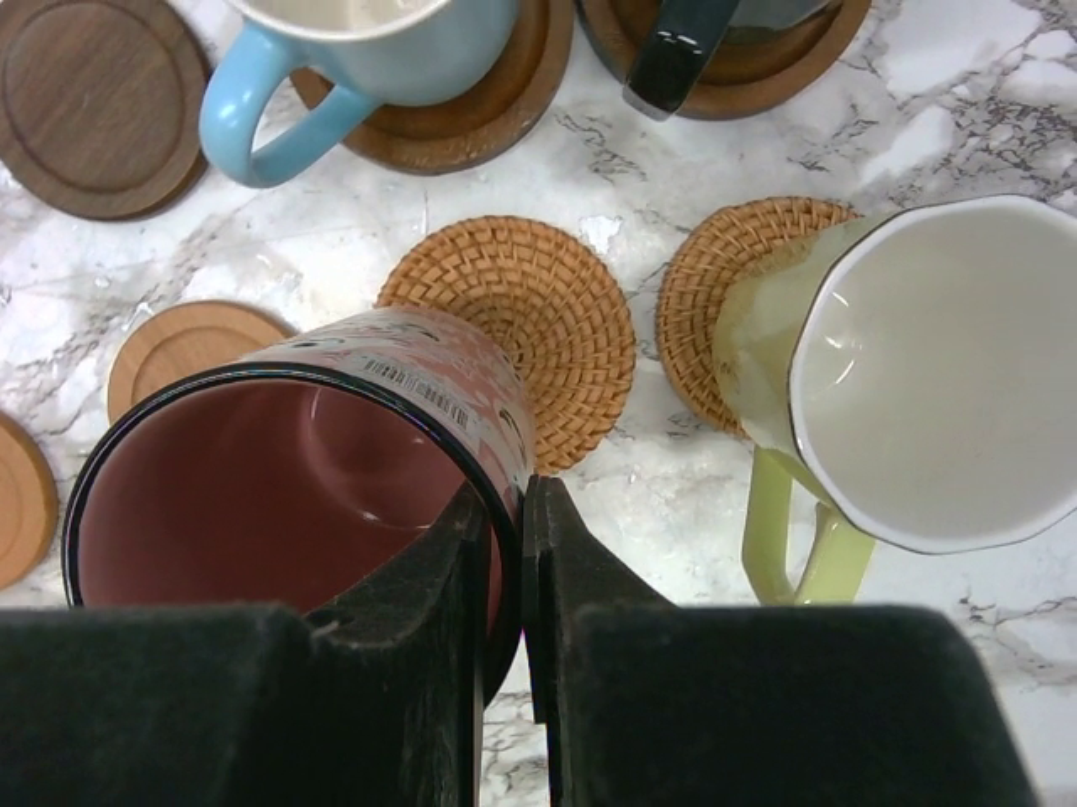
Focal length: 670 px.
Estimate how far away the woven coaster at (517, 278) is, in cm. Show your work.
Physical size ≈ 10.1 cm
Opposite edges: (439, 231), (617, 416)
Size in the image = √((617 − 439)² + (416 − 231)²) = 257 px
Depth = focal length × physical size ÷ size in the image = 670 × 10.1 ÷ 257 = 26.3 cm
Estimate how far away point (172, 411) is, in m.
0.12
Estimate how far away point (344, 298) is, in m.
0.27
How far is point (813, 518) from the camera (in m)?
0.28
